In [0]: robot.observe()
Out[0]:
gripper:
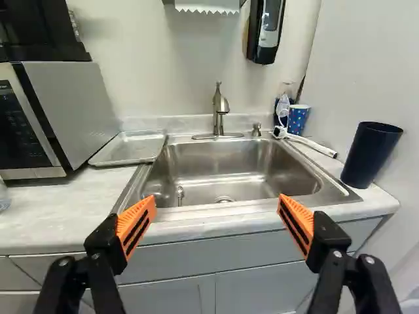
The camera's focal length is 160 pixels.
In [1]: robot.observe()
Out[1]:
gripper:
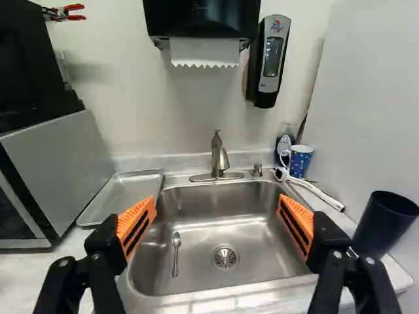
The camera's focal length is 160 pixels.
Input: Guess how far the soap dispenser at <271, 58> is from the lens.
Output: about 21.8 inches
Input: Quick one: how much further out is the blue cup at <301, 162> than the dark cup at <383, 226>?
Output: about 13.5 inches
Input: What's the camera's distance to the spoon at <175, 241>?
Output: about 26.0 inches
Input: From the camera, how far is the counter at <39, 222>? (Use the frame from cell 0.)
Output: about 13.5 inches
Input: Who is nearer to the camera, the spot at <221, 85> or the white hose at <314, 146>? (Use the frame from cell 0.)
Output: the white hose at <314, 146>
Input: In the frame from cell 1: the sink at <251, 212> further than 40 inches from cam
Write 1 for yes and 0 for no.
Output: 0
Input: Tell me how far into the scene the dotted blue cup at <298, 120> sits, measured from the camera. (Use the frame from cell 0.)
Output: about 27.9 inches
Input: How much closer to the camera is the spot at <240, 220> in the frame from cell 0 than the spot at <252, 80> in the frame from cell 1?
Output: 10.5 inches
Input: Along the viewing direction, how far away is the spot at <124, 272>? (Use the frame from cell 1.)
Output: about 14.8 inches
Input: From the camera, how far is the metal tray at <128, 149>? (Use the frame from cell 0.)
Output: about 26.7 inches
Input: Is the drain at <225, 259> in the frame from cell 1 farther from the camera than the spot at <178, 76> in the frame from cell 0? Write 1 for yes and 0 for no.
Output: 0
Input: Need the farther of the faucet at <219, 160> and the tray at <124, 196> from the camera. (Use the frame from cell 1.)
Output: the tray
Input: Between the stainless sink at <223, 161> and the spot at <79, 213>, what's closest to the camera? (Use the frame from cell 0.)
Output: the spot at <79, 213>
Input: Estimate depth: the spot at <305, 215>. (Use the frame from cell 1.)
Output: about 5.4 inches
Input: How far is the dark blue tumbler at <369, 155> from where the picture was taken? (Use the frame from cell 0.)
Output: about 14.9 inches
